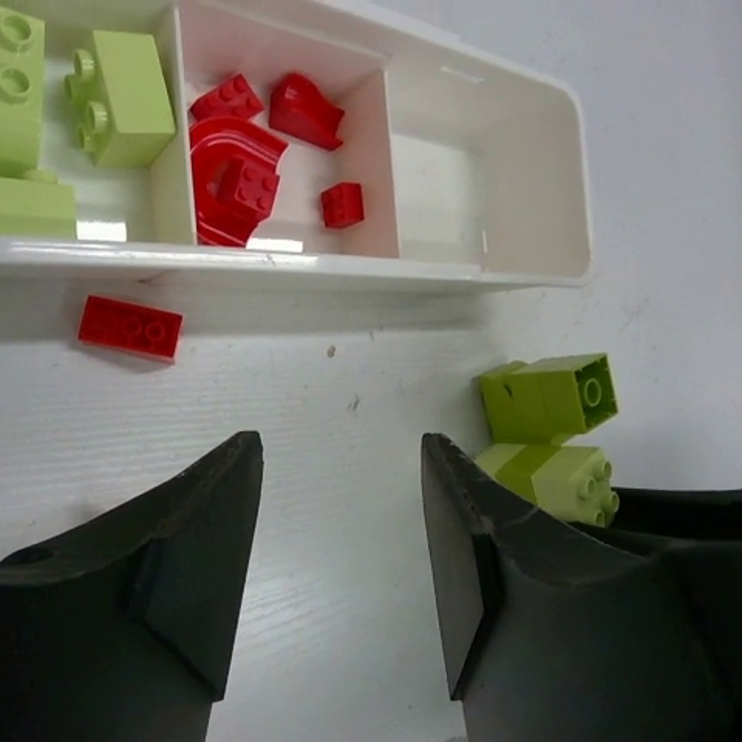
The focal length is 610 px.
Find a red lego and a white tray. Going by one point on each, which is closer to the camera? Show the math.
Red lego: at (302, 112), depth: about 24.2 cm
White tray: at (464, 142), depth: about 32.2 cm
Comparison: 24.2 < 32.2
Answer: red lego
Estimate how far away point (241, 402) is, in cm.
24.3
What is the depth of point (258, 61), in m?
0.227
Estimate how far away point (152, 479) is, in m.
0.220
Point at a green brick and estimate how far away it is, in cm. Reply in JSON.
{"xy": [116, 85], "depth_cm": 18.3}
